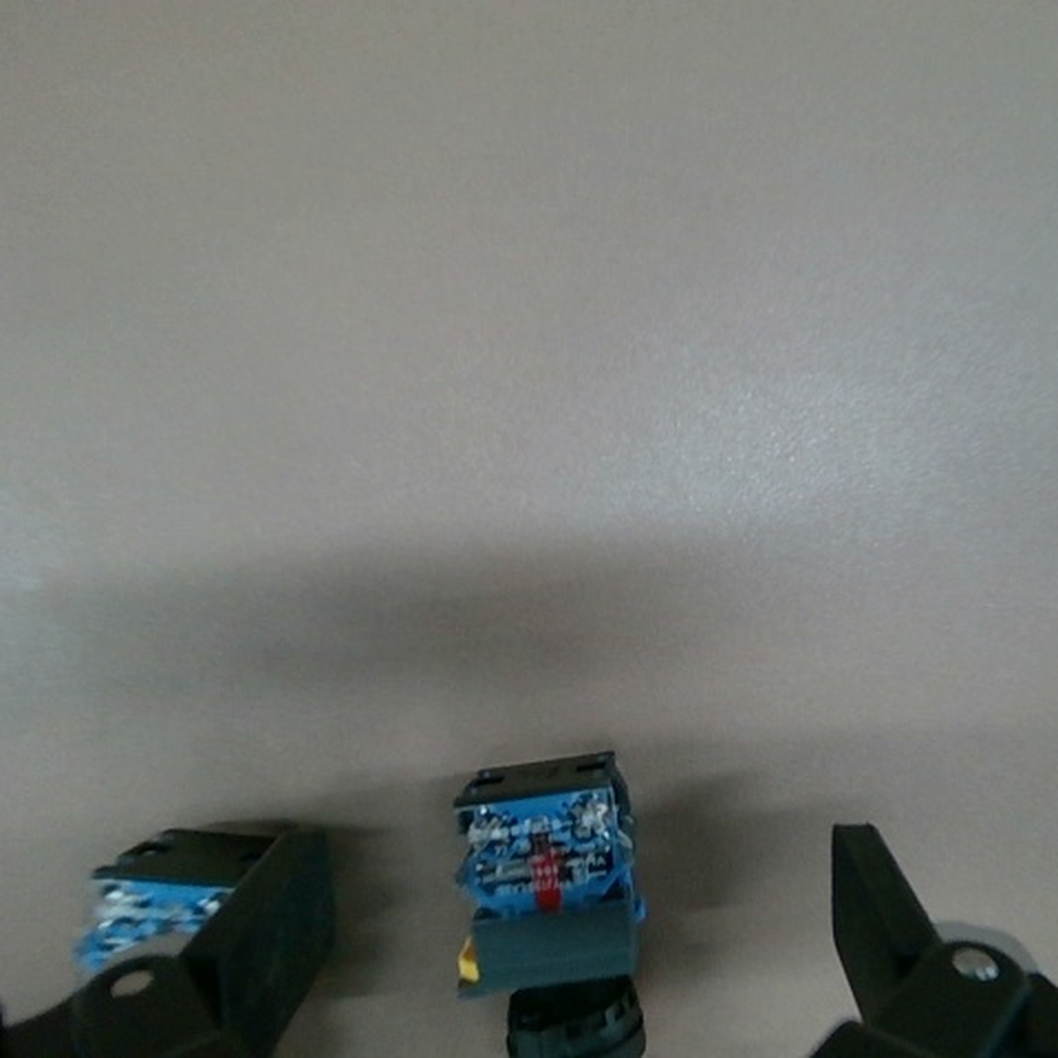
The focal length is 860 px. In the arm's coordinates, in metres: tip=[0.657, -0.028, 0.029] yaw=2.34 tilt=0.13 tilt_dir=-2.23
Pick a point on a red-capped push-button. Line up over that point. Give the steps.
Red-capped push-button: pixel (549, 893)
Spot straight below the gripper: (585, 823)
Error right in the picture ≈ -0.008 m
Error up in the picture ≈ -0.014 m
Picture right, in the arm's axes = (cos(yaw), sin(yaw)) = (cos(2.34), sin(2.34)) = (-0.696, 0.718)
Picture up, in the arm's axes = (-sin(yaw), cos(yaw)) = (-0.718, -0.696)
Move = error right · picture right + error up · picture up = -0.008 · (-0.696, 0.718) + (-0.014) · (-0.718, -0.696) = (0.016, 0.004) m
Goal = tip + move = (0.657, -0.028) + (0.016, 0.004) = (0.673, -0.024) m
Length of the move = √(0.016² + 0.004²) = 0.016 m
Lined up before the move (within 0.02 m)? 0.016 < 0.02, so yes
